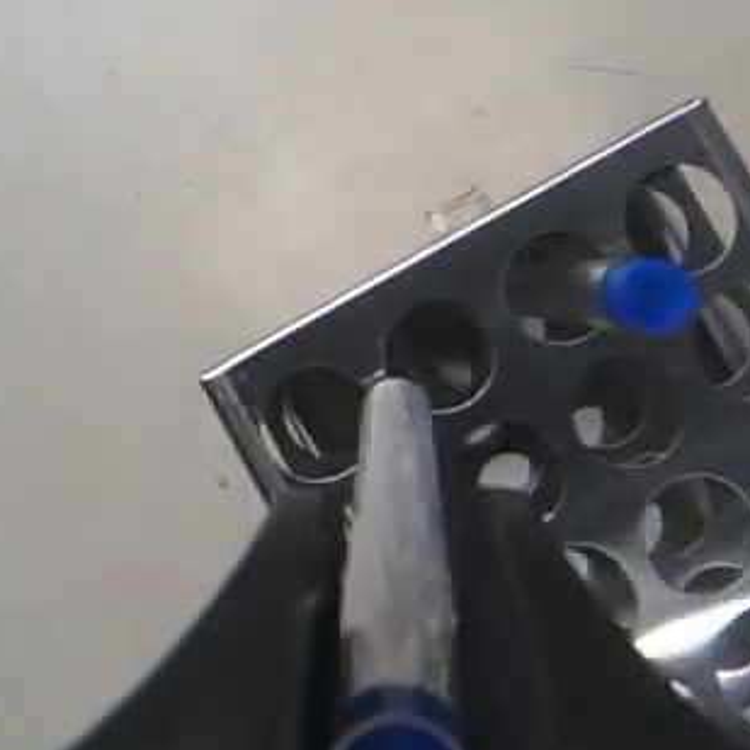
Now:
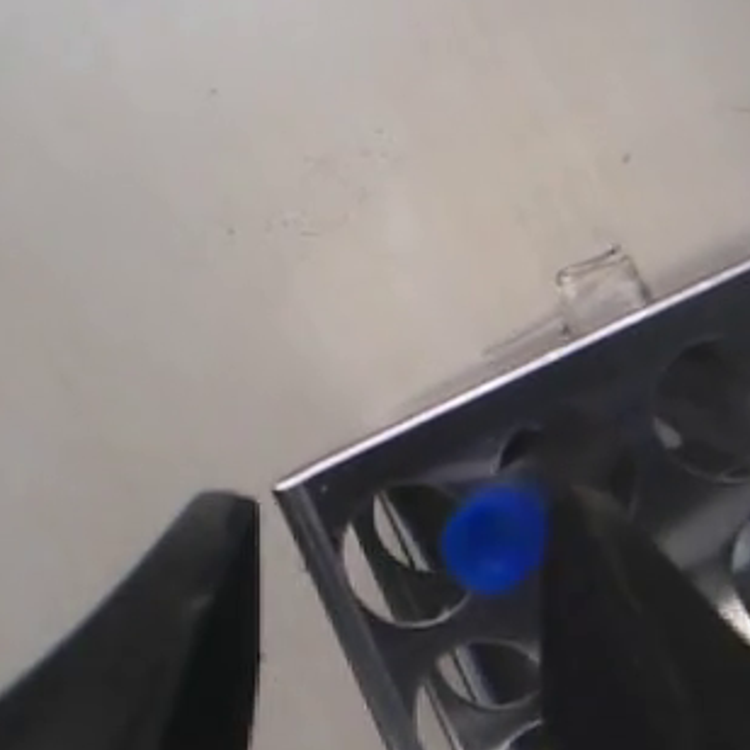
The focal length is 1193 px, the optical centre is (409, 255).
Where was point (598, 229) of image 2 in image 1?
[457, 172]
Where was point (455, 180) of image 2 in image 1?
[332, 138]
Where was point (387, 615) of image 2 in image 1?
[299, 475]
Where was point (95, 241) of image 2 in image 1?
[14, 210]
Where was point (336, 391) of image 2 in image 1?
[240, 327]
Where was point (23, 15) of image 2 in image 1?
out of view
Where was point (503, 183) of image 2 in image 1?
[374, 138]
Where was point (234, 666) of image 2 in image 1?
on the gripper
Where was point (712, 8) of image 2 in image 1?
out of view
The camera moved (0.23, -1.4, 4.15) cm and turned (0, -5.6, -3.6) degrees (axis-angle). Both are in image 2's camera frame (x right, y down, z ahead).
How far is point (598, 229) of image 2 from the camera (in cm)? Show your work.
Match in image 1: (457, 172)
Lens distortion: small
With the camera's turn undone = (457, 172) rotated by (0, 5.6, 3.6) degrees = (580, 178)
Disparity in y = 178 − 229 = -51 px
Pixels from centre = 178 − 255 = -77 px
Depth = (focal length × move down − pixels from centre × move ahead) / disparity = (1193 × (-1.4) − (-77) × 4.15) / (-51) = (-1670.2 − (-319.55)) / (-51) = -1350.65 / (-51) = 26.5 cm
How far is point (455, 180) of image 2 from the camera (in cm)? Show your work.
Match in image 1: (332, 138)
Lens distortion: small
With the camera's turn undone = (332, 138) rotated by (0, 5.6, 3.6) degrees = (456, 137)
Disparity in y = 137 − 180 = -43 px
Pixels from centre = 137 − 255 = -118 px
Depth = (focal length × move down − pixels from centre × move ahead) / disparity = (1193 × (-1.4) − (-118) × 4.15) / (-43) = (-1670.2 − (-489.7)) / (-43) = -1180.5 / (-43) = 27.5 cm
